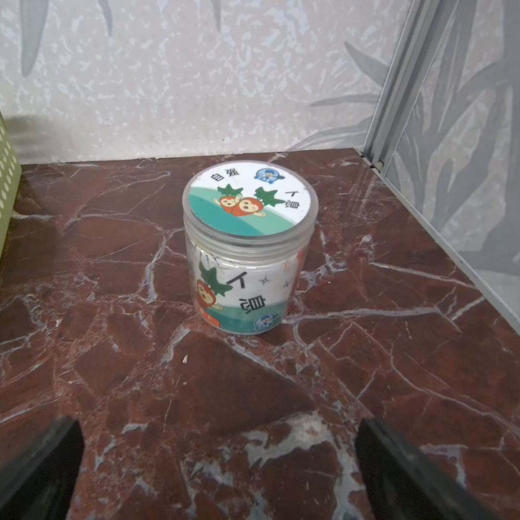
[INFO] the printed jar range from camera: 178 mm
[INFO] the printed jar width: 72 mm
